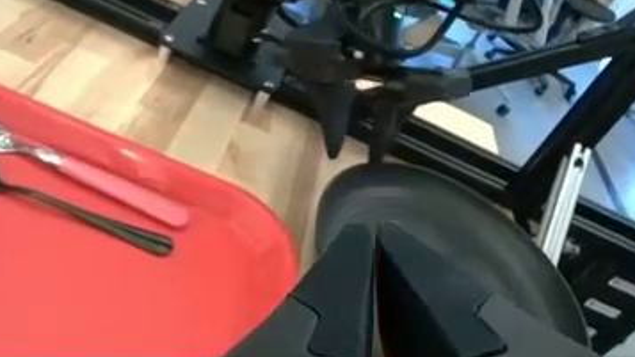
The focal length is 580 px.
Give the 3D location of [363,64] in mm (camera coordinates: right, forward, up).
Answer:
(35, 437, 87)

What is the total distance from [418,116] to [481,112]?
241.7cm

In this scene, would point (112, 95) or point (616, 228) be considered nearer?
point (112, 95)

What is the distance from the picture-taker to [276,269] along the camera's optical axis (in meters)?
0.41

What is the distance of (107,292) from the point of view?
1.175ft

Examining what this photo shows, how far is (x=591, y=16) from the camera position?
3424 millimetres

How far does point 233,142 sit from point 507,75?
0.884ft

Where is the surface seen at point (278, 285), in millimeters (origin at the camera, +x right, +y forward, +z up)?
(-27, 398, -72)

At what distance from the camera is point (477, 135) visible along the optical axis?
73.7cm

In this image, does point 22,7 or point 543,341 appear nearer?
point 543,341

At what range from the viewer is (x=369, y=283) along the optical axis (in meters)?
0.08

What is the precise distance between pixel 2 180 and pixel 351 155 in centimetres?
32.0

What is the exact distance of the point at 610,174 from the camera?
3.05 meters

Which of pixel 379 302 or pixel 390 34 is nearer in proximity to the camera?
pixel 379 302

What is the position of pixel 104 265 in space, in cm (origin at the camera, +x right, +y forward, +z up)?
(-13.6, 37.0, -5.5)

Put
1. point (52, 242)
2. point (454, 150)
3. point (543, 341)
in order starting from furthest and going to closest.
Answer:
point (454, 150)
point (52, 242)
point (543, 341)

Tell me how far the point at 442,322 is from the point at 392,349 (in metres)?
0.03

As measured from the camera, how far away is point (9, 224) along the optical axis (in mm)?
361

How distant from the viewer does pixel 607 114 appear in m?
0.56

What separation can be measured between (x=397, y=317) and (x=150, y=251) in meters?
0.33

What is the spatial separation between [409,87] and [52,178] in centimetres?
26.9

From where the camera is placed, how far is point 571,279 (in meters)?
0.68

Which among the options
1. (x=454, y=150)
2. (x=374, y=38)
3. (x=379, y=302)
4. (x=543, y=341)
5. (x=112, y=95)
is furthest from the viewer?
(x=454, y=150)
